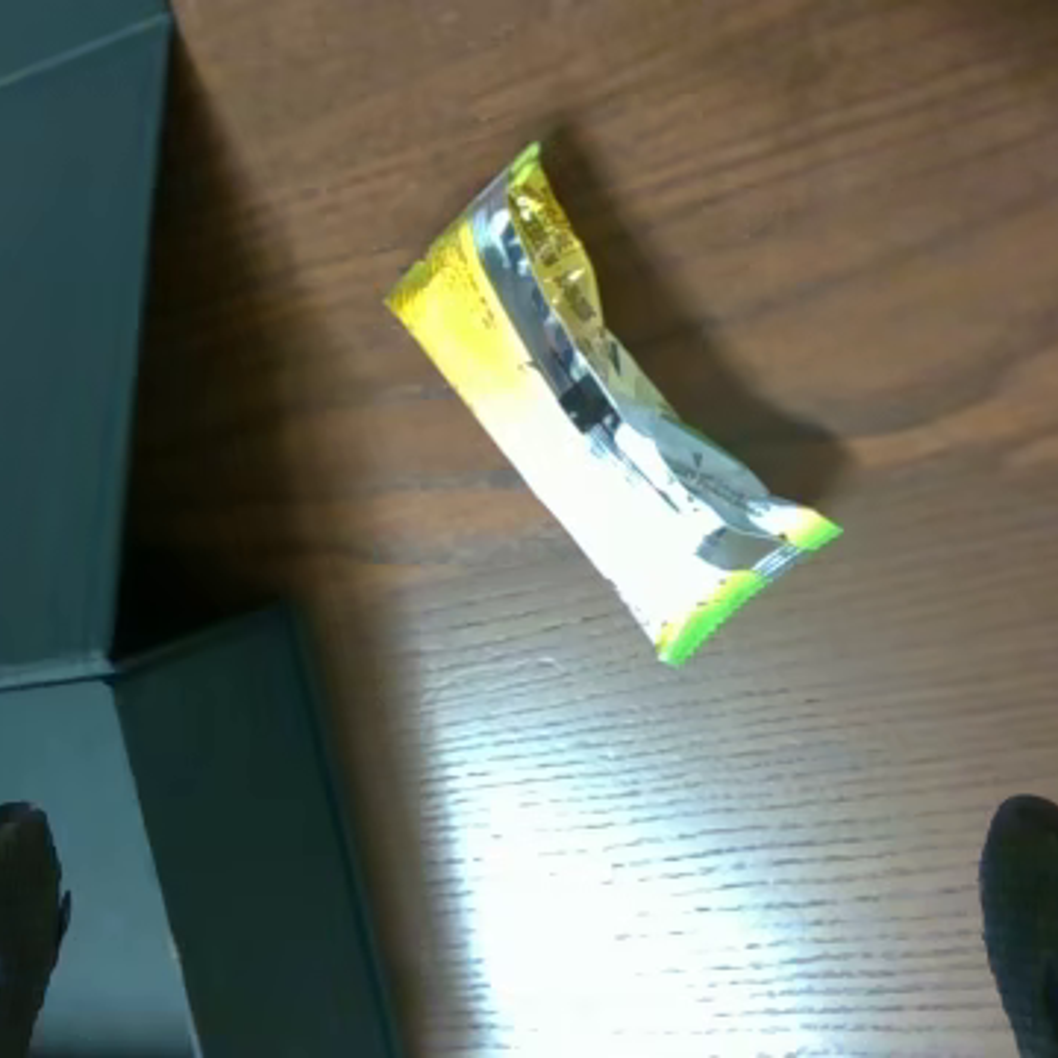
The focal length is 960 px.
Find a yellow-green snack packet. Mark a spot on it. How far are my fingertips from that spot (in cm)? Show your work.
Where the fingertips would meet: pixel (503, 875), depth: about 9.5 cm
Yellow-green snack packet: pixel (686, 533), depth: about 21.2 cm
Ahead = object depth - fingertip depth = 21.2 - 9.5 = 11.7 cm
Right of the fingertips: about 4.0 cm
Down from the fingertips: about -3.3 cm
Distance = sqrt(ahead^2 + right^2 + down^2) = sqrt(11.7^2 + 4.0^2 + (-3.3)^2) = 12.8 cm
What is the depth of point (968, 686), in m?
0.230
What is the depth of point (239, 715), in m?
0.258
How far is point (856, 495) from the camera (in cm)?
23.1
